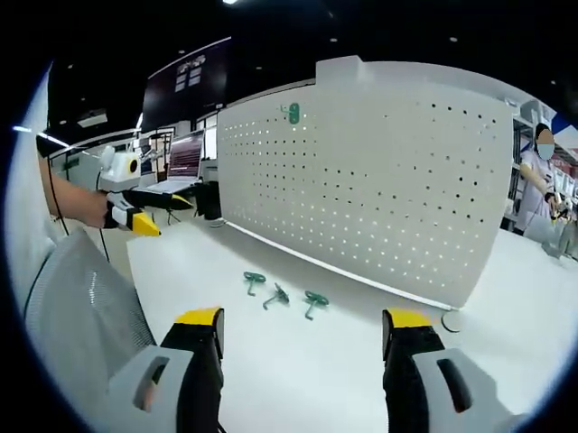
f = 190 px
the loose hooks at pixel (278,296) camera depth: 12.6 in.
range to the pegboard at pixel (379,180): 11.2 in.
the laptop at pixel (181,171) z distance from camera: 32.0 in.
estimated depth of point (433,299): 10.6 in.
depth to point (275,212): 18.0 in.
